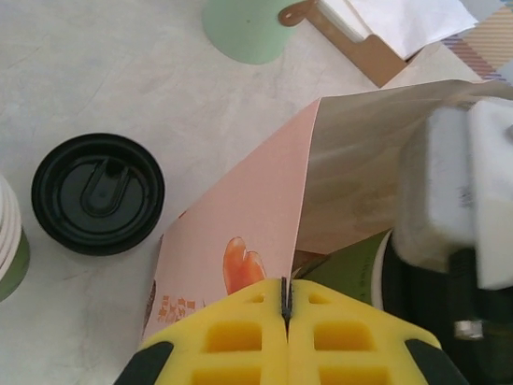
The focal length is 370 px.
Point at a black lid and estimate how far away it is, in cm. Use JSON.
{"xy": [99, 184], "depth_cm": 28.7}
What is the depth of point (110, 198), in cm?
28.4
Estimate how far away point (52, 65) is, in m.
0.338
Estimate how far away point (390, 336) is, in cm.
6.4
